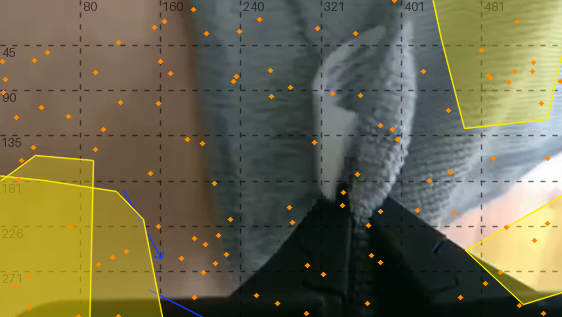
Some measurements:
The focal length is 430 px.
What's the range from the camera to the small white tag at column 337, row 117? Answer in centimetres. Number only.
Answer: 10.2
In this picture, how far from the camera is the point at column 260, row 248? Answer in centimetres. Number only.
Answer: 10.6
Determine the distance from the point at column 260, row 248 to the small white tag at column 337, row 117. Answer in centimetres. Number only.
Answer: 3.6
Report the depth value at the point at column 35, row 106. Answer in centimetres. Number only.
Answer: 7.2
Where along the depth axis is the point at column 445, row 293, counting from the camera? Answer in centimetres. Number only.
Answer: 5.8
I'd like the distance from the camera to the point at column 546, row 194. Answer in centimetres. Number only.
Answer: 22.4
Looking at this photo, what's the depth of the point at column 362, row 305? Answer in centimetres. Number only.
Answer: 8.9
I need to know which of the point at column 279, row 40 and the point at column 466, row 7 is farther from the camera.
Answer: point at column 466, row 7
